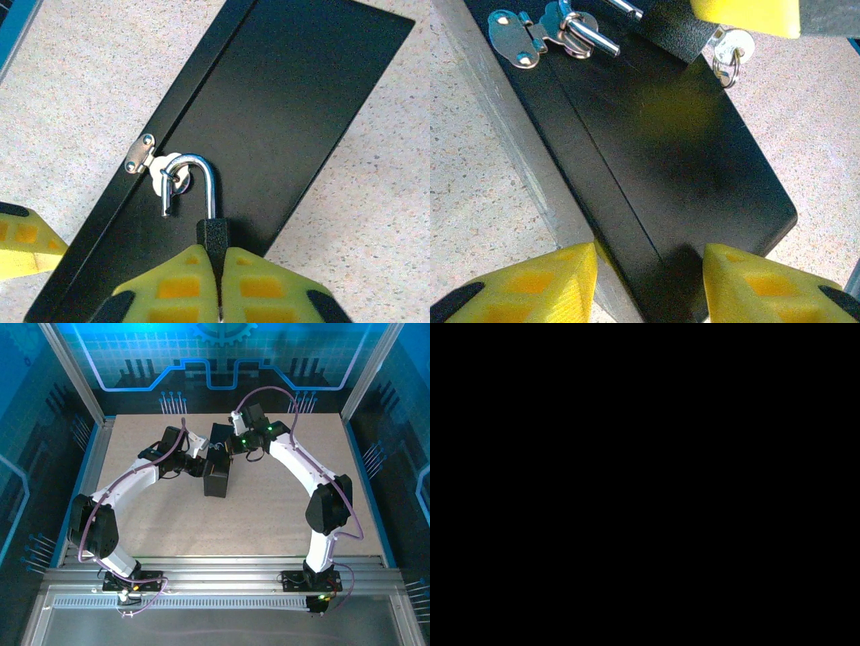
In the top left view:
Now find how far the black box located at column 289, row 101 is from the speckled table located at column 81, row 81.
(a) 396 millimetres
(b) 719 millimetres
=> a
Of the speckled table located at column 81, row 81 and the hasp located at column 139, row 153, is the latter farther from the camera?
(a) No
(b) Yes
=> a
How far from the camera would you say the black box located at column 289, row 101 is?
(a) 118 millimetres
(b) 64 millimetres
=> a
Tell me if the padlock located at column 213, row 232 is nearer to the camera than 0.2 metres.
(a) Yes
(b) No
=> a
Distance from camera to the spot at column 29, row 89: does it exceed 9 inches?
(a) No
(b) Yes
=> b
